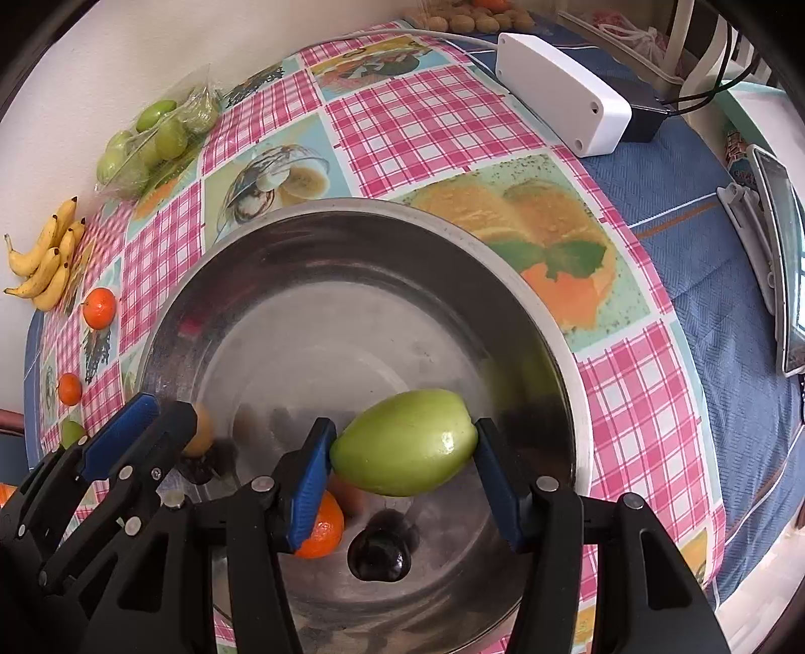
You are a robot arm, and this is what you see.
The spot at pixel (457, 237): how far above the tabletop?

Approximately 0.033 m.

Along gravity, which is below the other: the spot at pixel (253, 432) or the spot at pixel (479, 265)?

The spot at pixel (253, 432).

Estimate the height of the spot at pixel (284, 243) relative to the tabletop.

Approximately 0.021 m.

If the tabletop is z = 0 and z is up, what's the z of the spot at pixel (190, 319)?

Approximately 0.020 m.

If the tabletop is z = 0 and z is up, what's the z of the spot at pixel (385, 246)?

Approximately 0.019 m.

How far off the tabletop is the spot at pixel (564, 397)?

Approximately 0.032 m.

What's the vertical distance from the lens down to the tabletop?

Approximately 0.138 m.

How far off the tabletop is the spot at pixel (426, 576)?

Approximately 0.000 m.

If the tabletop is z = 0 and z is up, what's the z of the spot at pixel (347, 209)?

Approximately 0.032 m.

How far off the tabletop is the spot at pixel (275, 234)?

Approximately 0.027 m.

